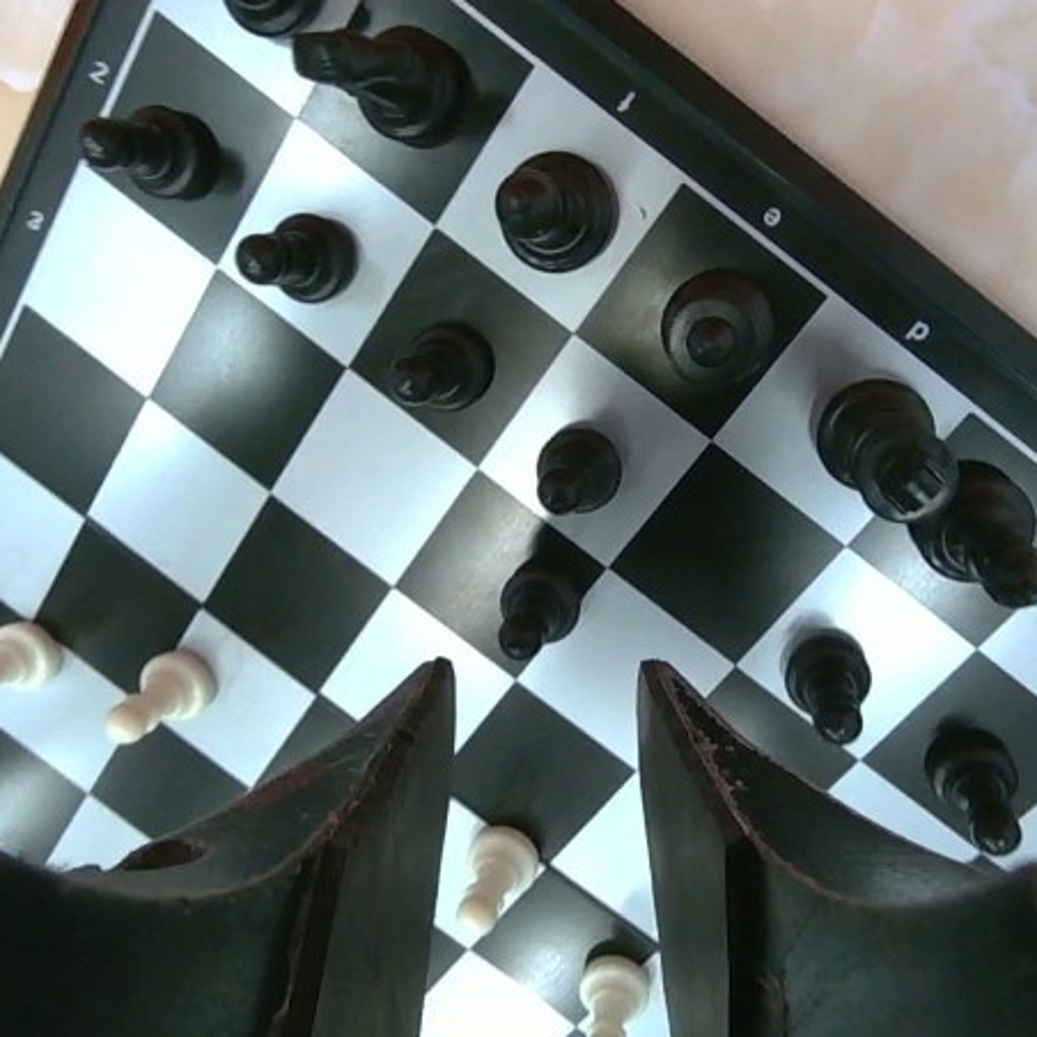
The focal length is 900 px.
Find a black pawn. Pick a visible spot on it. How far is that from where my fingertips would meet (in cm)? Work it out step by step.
Where the fingertips would meet: pixel (546, 680), depth: about 14.9 cm
Black pawn: pixel (164, 147), depth: about 15.7 cm
Ahead = object depth - fingertip depth = 15.7 - 14.9 = 0.8 cm
Right of the fingertips: about -6.8 cm
Down from the fingertips: about -9.2 cm
Distance = sqrt(ahead^2 + right^2 + down^2) = sqrt(0.8^2 + (-6.8)^2 + (-9.2)^2) = 11.5 cm
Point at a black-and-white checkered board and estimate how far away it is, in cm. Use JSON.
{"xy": [184, 464], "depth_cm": 18.5}
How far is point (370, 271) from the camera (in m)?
0.17
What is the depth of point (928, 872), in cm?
6.8
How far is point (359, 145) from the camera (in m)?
0.16
